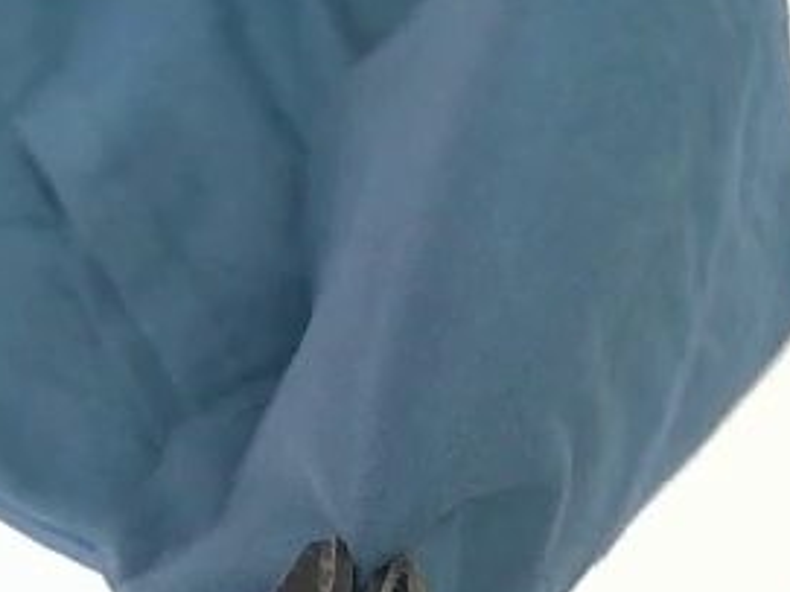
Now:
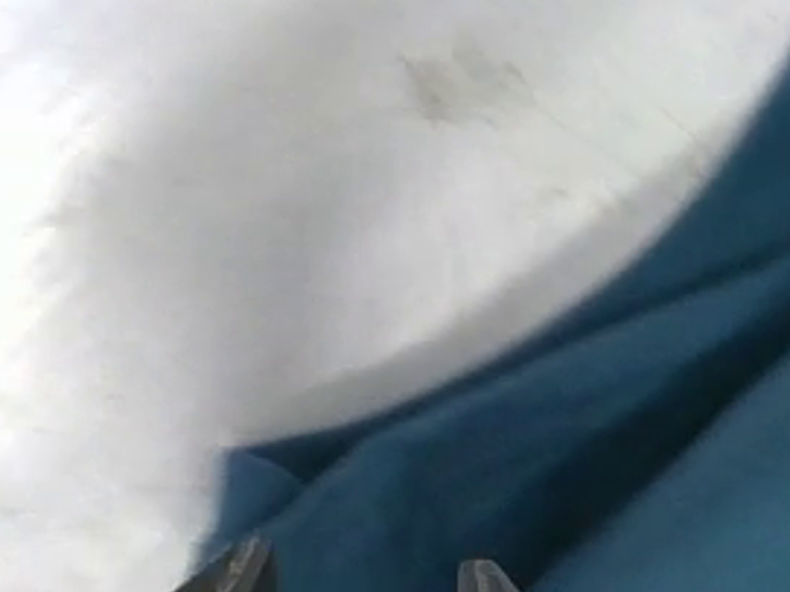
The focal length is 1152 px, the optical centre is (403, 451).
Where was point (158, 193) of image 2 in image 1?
out of view
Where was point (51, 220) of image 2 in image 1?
out of view
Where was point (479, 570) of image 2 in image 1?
on the gripper
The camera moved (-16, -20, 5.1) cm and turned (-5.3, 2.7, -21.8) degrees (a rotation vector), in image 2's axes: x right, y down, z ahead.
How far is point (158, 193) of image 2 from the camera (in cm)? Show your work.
Same point in image 1: out of view, so can't triangulate
Depth ≈ 20.0 cm
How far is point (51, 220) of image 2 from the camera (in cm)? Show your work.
Same point in image 1: out of view, so can't triangulate
Depth ≈ 19.9 cm
